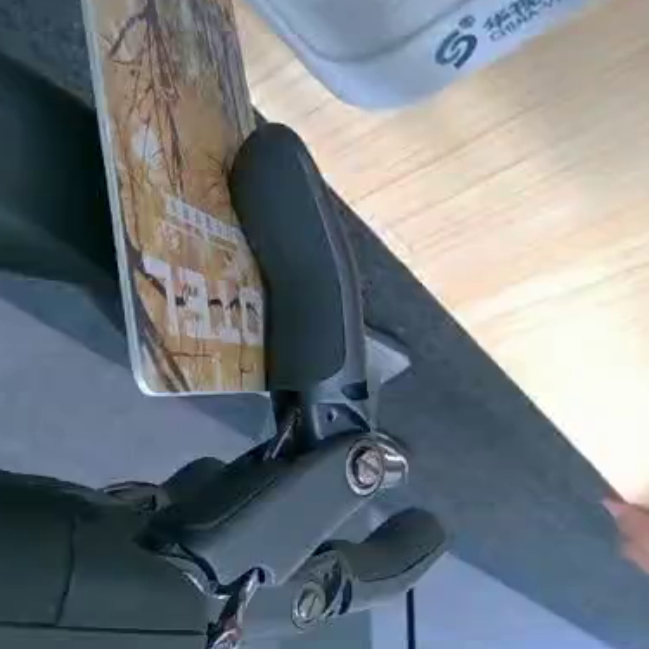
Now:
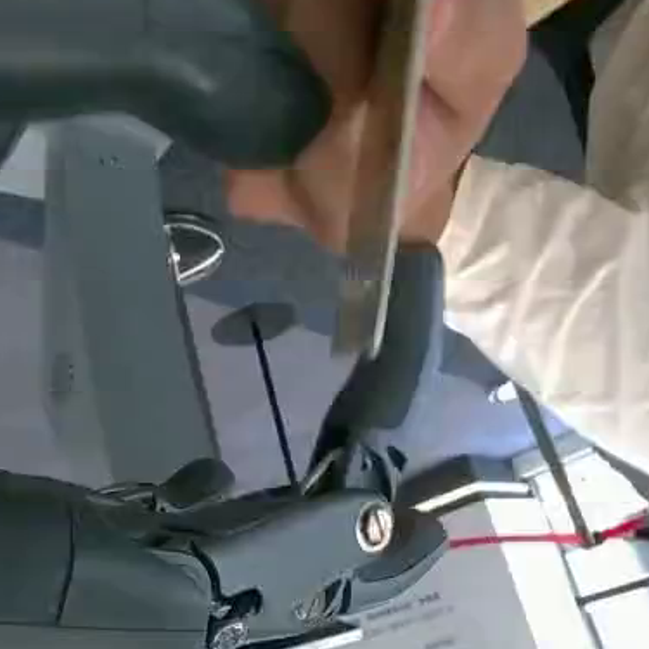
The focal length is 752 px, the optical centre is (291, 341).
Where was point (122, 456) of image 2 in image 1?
out of view
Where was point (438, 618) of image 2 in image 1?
out of view
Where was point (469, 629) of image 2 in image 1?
out of view
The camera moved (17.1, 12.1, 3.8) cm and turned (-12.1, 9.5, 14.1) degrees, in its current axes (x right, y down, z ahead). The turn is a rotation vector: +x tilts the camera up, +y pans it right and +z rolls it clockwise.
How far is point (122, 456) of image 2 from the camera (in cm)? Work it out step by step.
Same point in image 1: out of view, so can't triangulate
Depth by eye: about 113.8 cm
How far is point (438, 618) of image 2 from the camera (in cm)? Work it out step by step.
Same point in image 1: out of view, so can't triangulate
Depth by eye: about 497.2 cm
